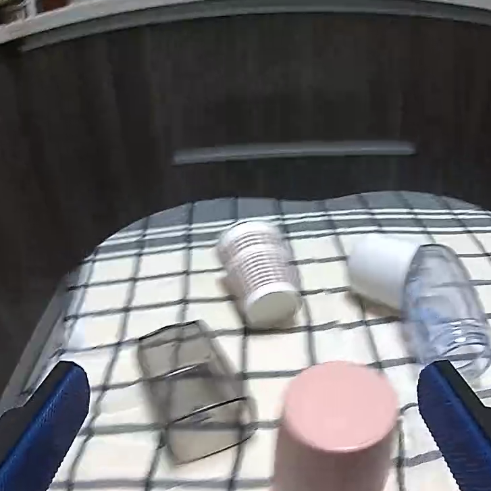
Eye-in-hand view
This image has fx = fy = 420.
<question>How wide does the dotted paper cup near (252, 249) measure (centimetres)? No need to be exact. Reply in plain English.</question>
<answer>The dotted paper cup near (252, 249) is approximately 7 cm in width.</answer>
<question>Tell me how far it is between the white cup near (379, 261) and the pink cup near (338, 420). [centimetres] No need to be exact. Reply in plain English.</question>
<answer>As the crow flies, the white cup near (379, 261) to the pink cup near (338, 420) is 22 cm.</answer>
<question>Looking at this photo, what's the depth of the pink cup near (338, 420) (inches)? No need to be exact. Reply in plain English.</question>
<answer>Looking through the camera, the pink cup near (338, 420) is about 7 in away.</answer>
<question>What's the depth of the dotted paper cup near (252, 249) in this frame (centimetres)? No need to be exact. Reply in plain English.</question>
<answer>Looking through the camera, the dotted paper cup near (252, 249) is about 40 cm away.</answer>
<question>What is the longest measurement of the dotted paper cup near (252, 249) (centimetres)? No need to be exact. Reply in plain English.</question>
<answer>The longest visible dimension of the dotted paper cup near (252, 249) is 11 cm.</answer>
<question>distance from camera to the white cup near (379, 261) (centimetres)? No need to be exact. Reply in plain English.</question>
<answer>The estimated depth of the white cup near (379, 261) from the camera is 38 cm.</answer>
